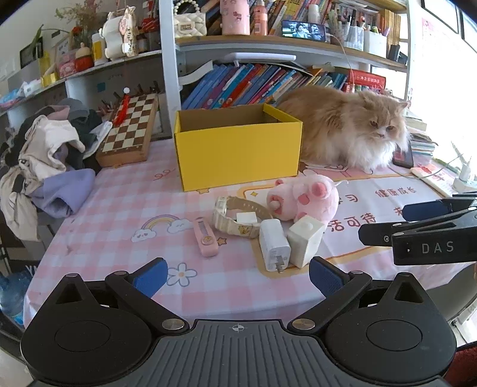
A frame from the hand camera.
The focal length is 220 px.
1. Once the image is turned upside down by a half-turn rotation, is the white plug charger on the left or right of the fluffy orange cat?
right
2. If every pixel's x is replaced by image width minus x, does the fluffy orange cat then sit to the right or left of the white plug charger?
left
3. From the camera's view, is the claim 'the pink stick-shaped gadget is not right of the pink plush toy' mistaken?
no
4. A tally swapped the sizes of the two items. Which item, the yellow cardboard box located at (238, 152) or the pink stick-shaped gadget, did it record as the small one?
the yellow cardboard box
